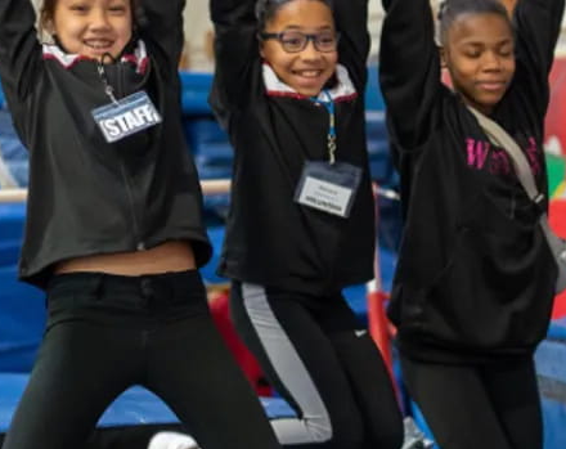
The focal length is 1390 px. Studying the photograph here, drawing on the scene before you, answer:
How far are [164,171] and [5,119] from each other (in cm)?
400

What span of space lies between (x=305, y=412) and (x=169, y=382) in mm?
455

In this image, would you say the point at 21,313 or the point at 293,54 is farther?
the point at 21,313

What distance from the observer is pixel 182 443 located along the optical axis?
3.00 m

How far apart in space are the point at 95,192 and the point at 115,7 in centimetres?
37

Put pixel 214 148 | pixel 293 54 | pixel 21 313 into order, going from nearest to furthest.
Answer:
pixel 293 54
pixel 21 313
pixel 214 148

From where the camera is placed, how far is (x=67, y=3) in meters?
2.60

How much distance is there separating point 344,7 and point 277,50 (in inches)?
6.8

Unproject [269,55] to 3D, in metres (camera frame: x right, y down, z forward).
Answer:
(-0.03, -0.35, 2.88)

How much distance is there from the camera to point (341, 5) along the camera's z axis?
2891 millimetres

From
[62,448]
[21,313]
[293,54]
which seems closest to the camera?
[62,448]

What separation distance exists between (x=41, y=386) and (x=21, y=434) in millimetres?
88

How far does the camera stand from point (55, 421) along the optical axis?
2400 mm

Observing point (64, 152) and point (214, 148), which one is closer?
point (64, 152)

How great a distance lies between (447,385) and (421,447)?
0.51 metres

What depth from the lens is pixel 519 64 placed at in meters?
3.01

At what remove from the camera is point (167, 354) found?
2459 millimetres

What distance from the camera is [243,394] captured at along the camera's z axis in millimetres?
2485

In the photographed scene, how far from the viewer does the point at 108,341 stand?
2.43m

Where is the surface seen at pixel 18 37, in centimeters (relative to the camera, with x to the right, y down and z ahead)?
(-49, -34, 254)

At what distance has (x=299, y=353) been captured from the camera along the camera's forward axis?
282cm

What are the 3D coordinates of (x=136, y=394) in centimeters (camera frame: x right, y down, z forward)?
(-38, 45, 366)

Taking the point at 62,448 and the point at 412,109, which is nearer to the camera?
the point at 62,448
